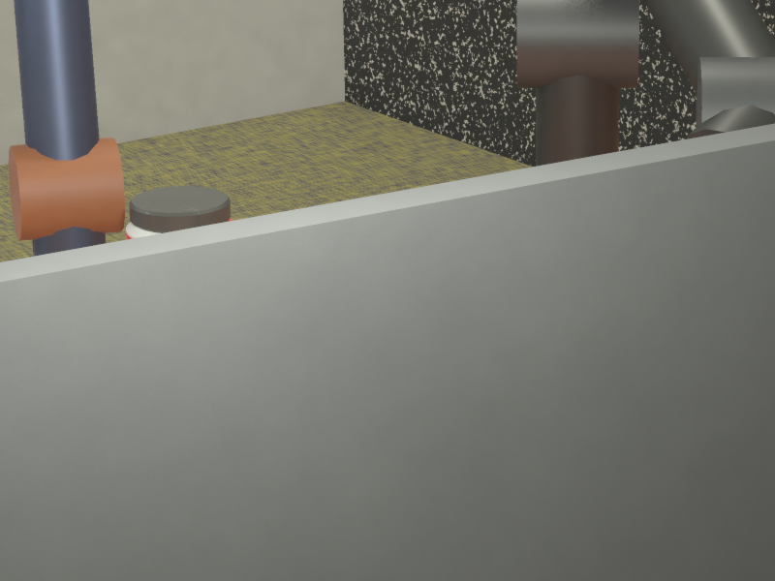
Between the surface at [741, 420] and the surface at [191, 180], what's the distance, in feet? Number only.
14.2
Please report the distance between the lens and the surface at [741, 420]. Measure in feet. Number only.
3.5
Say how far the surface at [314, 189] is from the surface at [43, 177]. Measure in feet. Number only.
11.0
